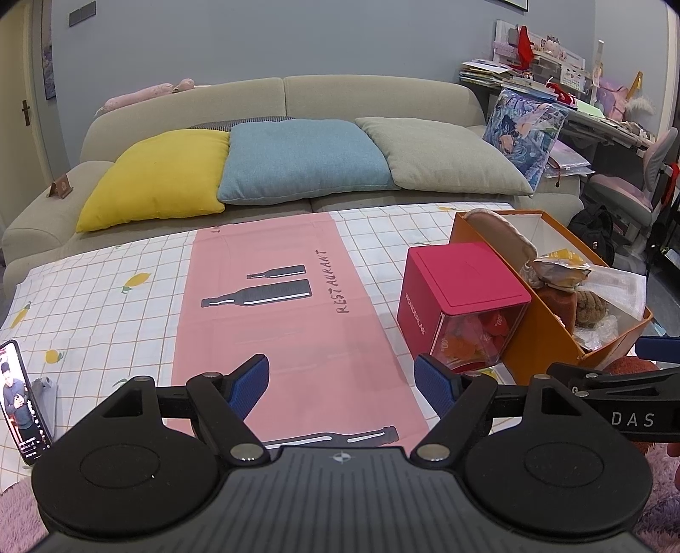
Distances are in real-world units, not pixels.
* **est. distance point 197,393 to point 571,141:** 2095 mm
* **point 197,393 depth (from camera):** 82 mm
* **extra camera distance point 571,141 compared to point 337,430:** 1048 mm
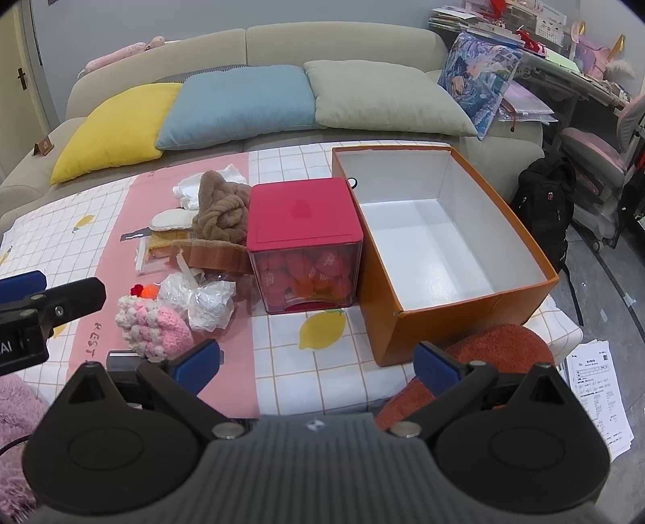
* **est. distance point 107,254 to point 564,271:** 1438 mm
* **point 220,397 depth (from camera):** 304 mm
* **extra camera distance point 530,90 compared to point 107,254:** 606 mm
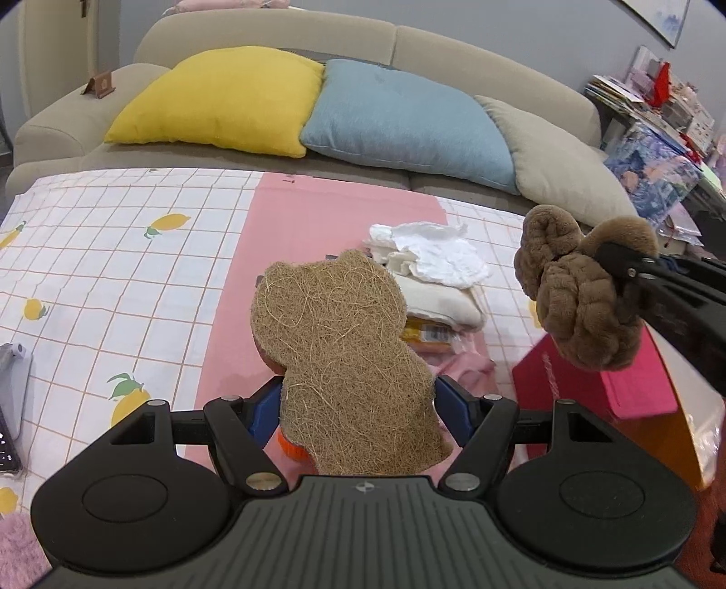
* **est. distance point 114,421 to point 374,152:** 536 mm
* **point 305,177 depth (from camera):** 517 mm
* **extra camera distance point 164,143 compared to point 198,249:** 150 mm
